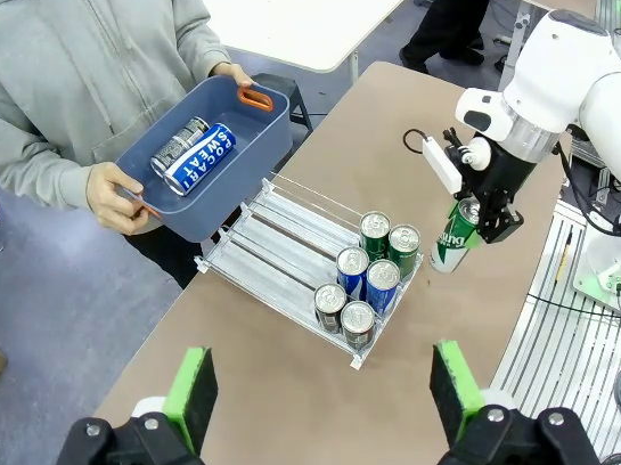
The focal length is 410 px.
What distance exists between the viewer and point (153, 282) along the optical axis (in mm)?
1836

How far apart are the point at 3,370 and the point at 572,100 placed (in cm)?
243.6

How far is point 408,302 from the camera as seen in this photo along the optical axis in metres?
0.740

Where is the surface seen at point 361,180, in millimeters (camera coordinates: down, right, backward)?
(-114, 112, -888)

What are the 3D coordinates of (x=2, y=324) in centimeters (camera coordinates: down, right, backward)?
(51.3, -170.2, -177.3)

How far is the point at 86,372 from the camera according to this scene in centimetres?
161.8

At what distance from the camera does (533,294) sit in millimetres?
852

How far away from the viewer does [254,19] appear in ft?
4.286

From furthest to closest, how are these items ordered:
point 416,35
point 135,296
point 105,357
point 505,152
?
point 416,35 > point 135,296 > point 105,357 > point 505,152

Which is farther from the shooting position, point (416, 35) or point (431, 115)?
point (416, 35)

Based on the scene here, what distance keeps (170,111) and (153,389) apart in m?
0.514

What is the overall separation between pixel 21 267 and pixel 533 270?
245.2cm

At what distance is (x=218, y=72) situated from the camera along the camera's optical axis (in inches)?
29.63

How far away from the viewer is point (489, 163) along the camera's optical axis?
45.0cm

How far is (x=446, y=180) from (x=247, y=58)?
2.509m

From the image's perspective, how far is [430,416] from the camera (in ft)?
2.070

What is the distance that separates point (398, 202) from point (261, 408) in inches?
19.50

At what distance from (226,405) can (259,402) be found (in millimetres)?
61

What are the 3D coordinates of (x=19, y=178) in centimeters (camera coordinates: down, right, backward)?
(-9.2, -51.4, -59.2)

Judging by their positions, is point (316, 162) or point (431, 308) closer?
point (431, 308)

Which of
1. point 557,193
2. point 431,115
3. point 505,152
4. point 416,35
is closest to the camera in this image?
point 505,152

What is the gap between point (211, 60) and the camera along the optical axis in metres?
0.765
